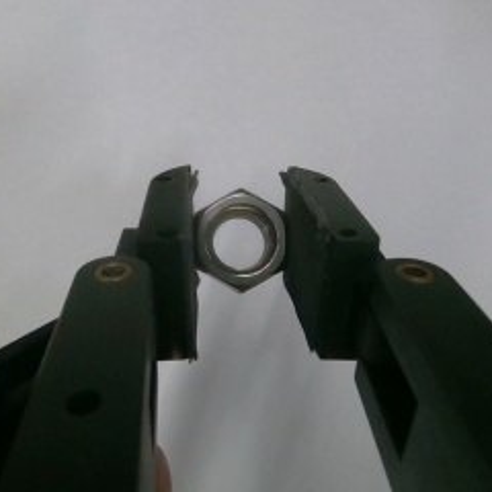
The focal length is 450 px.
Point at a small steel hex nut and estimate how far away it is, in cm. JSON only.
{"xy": [238, 206], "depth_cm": 10.1}
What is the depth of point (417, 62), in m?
0.189
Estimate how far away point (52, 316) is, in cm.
14.8
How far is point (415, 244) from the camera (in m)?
0.168
